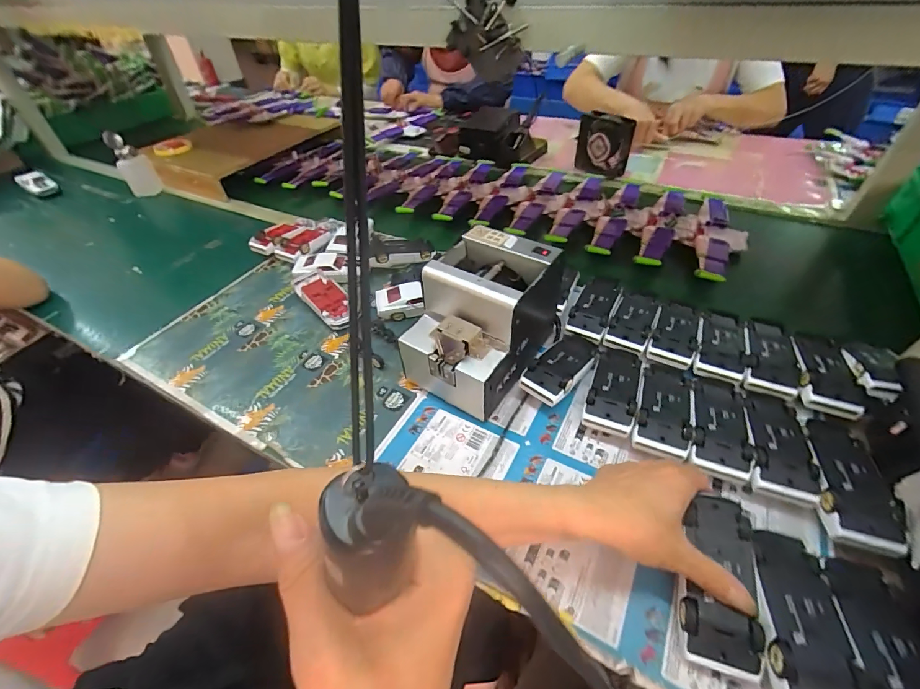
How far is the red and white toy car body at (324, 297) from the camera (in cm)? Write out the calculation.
Edge pixels: (298, 278), (346, 327)
Real size: about 10.9 cm
Size in pixels = sqrt((346 - 298)^2 + (327 - 278)^2) = 69 px
Focal length: about 390 px
Distance = focal length * real size / size in pixels = 390 * 10.9 / 69 = 61.6 cm
